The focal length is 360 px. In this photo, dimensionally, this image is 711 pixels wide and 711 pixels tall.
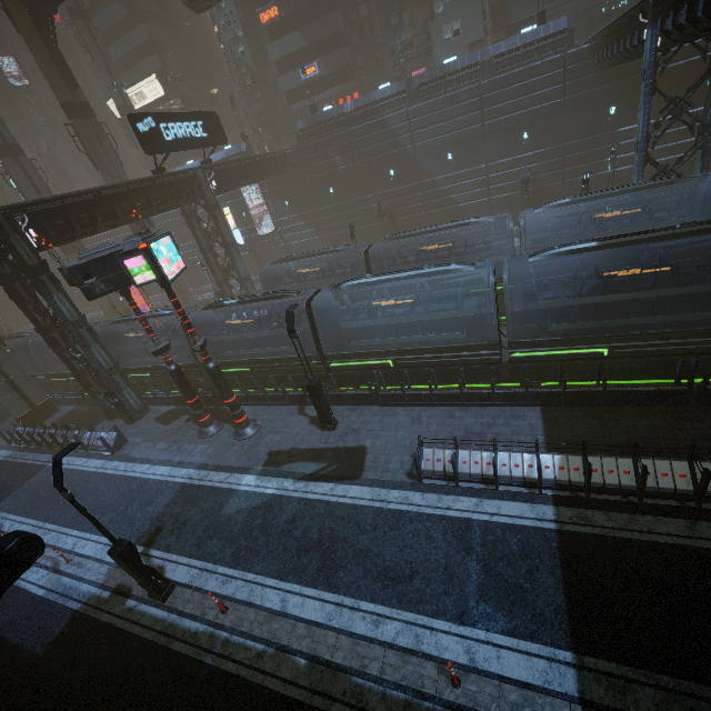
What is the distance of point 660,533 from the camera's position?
8.84 m

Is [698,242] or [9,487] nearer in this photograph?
[698,242]

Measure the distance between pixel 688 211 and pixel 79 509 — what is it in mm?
25310

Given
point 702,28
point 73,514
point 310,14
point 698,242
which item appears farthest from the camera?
point 310,14

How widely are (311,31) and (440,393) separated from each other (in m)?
43.9

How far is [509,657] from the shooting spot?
301 inches

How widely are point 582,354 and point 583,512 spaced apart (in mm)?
6101

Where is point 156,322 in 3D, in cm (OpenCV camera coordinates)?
(-2112, -347, 3766)

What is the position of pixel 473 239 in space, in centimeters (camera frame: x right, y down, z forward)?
(1124, -1103, 3378)

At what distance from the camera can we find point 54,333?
65.6 ft

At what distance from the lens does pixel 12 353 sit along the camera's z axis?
29031 millimetres

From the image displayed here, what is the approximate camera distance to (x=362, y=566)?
10203 millimetres

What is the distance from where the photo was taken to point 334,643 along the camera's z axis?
28.7 feet

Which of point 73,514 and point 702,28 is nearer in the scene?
point 702,28

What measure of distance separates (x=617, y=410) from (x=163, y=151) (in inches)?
1022

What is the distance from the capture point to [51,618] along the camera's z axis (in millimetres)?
11547

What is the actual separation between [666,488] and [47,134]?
3566 inches

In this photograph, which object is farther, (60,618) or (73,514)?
(73,514)

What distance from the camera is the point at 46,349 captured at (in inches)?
1060

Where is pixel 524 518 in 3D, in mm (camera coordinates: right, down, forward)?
(4807, 4617, 10086)

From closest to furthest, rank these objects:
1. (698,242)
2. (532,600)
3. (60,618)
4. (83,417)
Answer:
(532,600), (60,618), (698,242), (83,417)

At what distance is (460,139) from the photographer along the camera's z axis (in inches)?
1222

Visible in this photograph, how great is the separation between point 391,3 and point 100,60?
33.0 metres
